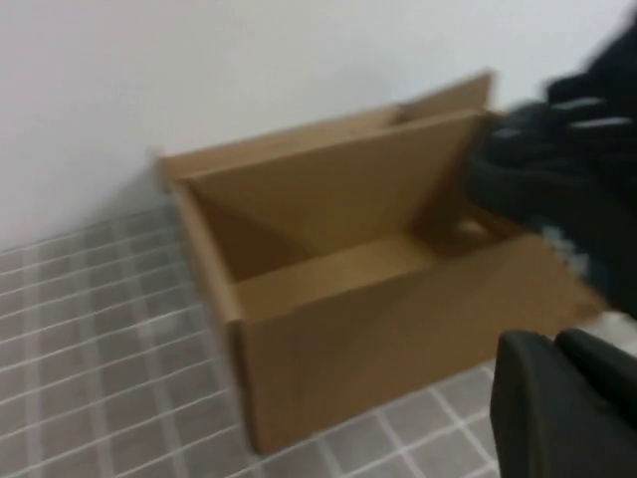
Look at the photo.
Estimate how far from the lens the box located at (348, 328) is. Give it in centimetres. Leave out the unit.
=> 40.0
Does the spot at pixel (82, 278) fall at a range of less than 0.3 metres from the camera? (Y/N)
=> N
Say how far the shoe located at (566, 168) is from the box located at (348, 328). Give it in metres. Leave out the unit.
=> 0.172
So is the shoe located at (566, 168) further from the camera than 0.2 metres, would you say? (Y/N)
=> Y
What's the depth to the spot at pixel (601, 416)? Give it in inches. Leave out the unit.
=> 3.1
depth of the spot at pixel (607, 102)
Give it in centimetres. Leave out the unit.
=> 27.9
